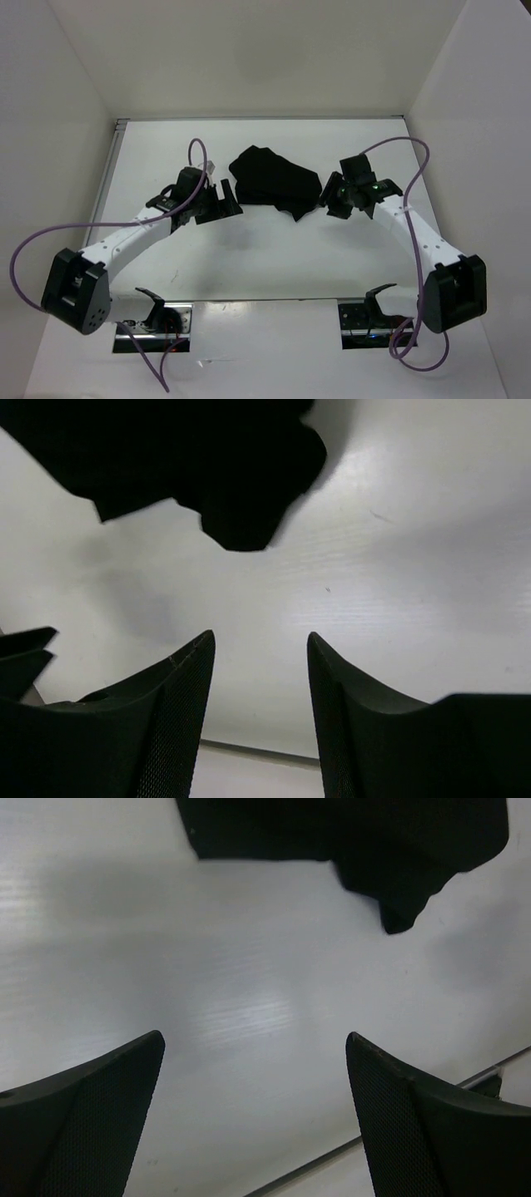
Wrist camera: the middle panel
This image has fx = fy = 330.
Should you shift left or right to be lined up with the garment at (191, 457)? left
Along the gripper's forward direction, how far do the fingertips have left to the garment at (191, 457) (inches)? 6.7
